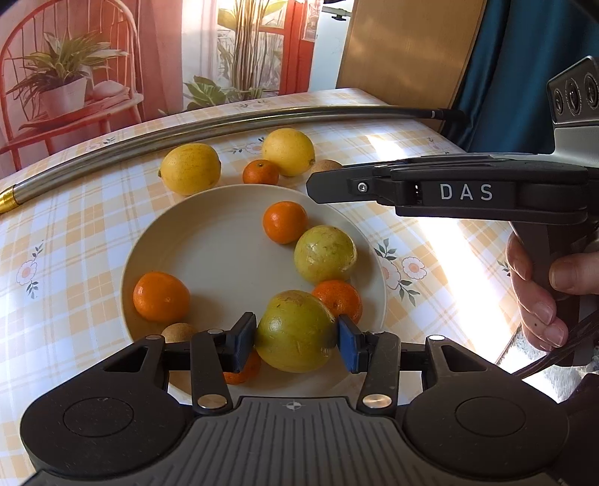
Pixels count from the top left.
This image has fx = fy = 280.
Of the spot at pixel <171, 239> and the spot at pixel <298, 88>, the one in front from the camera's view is the spot at pixel <171, 239>.
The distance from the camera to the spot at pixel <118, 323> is 18.0 cm.
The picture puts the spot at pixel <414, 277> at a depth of 24.6 cm.
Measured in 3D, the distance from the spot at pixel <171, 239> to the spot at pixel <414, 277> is 22.1 cm.
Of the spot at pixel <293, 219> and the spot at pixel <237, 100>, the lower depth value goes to the spot at pixel <293, 219>.
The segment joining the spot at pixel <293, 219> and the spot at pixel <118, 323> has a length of 16.5 cm.
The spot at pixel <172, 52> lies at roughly 52.5 cm from the camera.
